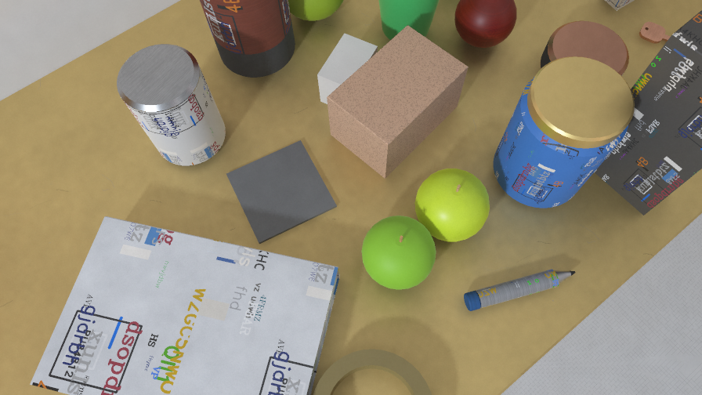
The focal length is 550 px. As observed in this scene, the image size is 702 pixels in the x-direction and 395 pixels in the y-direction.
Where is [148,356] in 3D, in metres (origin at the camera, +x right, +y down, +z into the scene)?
(-0.171, 0.134, 0.460)

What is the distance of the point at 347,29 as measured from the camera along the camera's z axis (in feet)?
2.105

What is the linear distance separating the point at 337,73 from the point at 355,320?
0.247 meters

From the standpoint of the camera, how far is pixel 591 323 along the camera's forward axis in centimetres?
138.2

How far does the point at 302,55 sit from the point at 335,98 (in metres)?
0.136

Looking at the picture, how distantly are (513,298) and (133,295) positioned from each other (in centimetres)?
34.1

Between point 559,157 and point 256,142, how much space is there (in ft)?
0.997

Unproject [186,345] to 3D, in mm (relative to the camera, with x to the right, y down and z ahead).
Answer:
(-139, 125, 463)

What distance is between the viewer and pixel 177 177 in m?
0.566

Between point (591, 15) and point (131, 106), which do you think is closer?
point (131, 106)

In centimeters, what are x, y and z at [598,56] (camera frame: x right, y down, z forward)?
(26.0, -14.8, 57.5)

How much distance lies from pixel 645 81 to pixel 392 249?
24.5 cm

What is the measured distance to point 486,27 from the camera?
1.891 ft

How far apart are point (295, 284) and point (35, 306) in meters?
0.251

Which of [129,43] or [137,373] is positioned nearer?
[137,373]

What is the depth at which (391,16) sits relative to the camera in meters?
0.591

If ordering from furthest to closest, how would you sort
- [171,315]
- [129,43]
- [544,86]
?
1. [129,43]
2. [171,315]
3. [544,86]

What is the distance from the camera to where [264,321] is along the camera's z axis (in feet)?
1.542

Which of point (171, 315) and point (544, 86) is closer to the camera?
point (544, 86)

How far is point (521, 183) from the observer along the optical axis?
0.512 meters

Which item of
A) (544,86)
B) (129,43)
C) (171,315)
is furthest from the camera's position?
(129,43)

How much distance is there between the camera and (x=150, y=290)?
1.586 ft

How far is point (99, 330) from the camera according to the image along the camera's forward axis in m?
0.470
